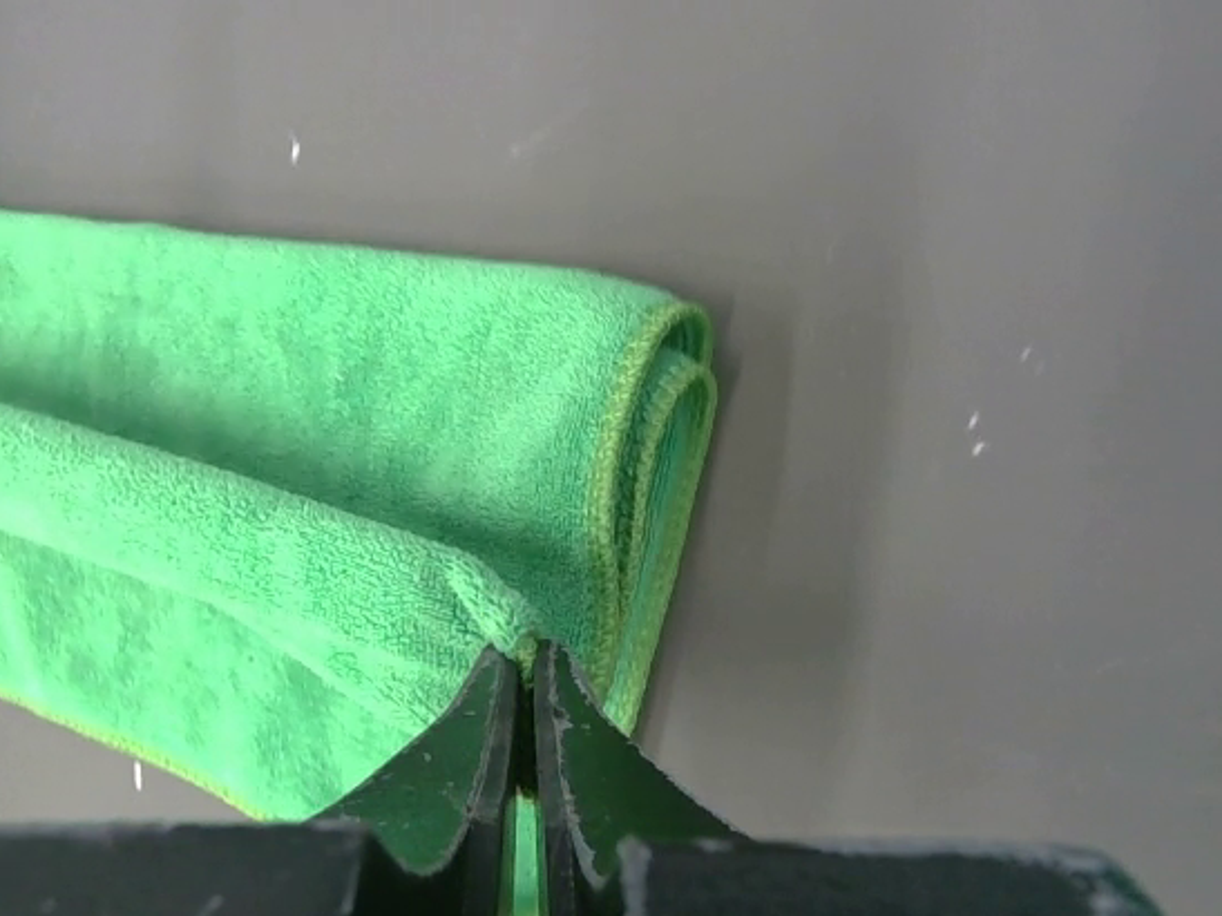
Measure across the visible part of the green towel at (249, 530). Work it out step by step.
Actual size ≈ 14.4 cm
Edge pixels: (219, 797), (283, 242)
Size in pixels = √((283 − 219)² + (797 − 242)²) = 559 px
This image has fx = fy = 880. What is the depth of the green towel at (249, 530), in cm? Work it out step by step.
Depth = focal length × actual size / size in pixels = 880 × 14.4 / 559 = 22.7 cm
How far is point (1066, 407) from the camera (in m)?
0.160
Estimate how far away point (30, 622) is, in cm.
25.1
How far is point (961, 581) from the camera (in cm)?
16.8
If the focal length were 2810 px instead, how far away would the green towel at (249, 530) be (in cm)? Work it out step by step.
Depth = focal length × actual size / size in pixels = 2810 × 14.4 / 559 = 72.4 cm
